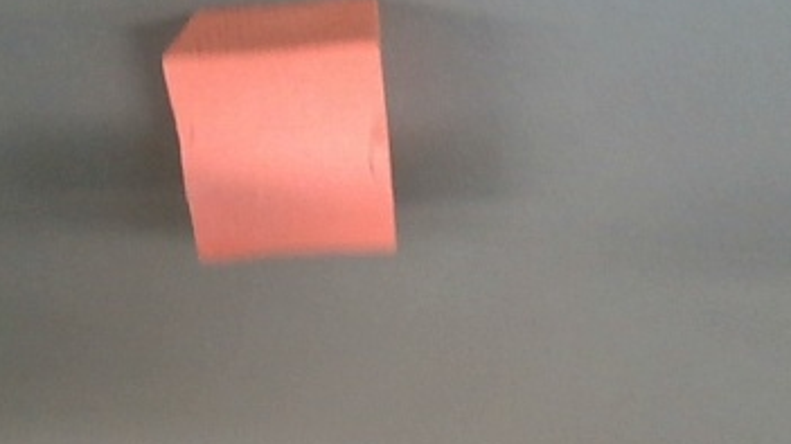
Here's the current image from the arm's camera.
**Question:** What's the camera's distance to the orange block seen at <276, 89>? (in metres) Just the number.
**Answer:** 0.244

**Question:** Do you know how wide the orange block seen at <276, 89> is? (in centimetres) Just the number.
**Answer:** 5.9

